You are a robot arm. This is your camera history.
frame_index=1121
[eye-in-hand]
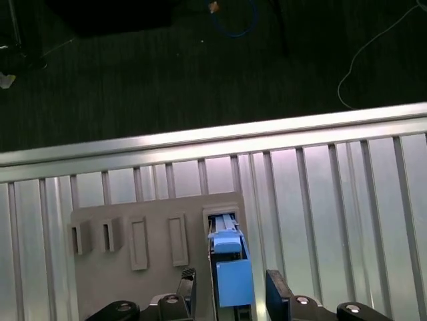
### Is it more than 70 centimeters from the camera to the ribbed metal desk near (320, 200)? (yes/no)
no

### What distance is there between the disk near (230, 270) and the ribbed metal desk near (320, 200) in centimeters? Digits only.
19.7

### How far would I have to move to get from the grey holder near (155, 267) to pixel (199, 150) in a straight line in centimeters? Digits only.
14.7

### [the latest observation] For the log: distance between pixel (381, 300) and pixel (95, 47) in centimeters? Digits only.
131.4

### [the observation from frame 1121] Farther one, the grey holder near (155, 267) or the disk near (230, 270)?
grey holder

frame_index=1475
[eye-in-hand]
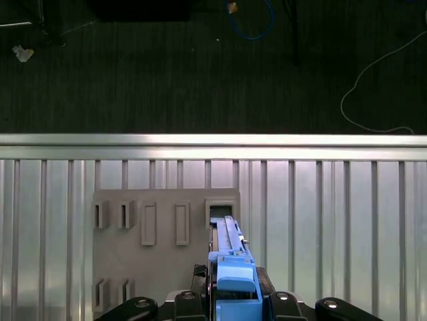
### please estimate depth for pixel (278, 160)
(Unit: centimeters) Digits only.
37.9

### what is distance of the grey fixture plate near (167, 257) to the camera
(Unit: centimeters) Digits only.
36.4

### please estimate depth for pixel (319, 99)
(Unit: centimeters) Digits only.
119.8

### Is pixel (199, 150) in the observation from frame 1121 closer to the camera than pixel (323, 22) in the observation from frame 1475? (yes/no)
yes

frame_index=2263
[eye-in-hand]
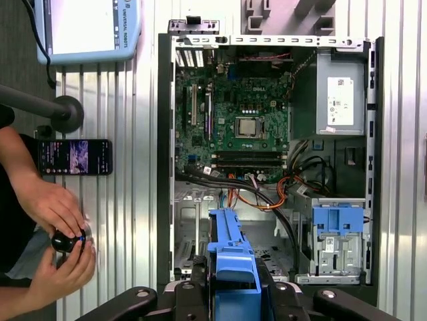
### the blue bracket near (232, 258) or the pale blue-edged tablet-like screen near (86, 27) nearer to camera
blue bracket

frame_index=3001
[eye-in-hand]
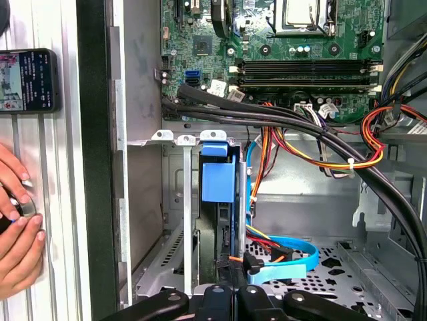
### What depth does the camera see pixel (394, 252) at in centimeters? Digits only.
25.5

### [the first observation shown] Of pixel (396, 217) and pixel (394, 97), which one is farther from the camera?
pixel (394, 97)

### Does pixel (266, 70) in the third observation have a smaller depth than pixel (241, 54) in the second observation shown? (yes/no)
yes

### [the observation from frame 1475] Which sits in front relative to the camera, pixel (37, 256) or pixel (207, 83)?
pixel (37, 256)

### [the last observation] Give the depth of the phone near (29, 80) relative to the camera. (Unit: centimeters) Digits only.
33.4

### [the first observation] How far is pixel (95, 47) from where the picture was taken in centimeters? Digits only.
116.5

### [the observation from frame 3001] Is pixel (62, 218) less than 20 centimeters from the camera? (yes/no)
no

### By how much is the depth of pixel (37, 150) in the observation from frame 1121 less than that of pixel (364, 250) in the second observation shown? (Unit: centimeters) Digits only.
5.2

